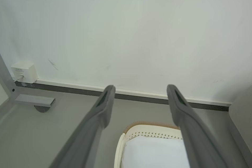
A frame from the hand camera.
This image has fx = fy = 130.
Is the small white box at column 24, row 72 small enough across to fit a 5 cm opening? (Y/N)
N
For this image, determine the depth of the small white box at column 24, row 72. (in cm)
It's roughly 61.2 cm from the lens.
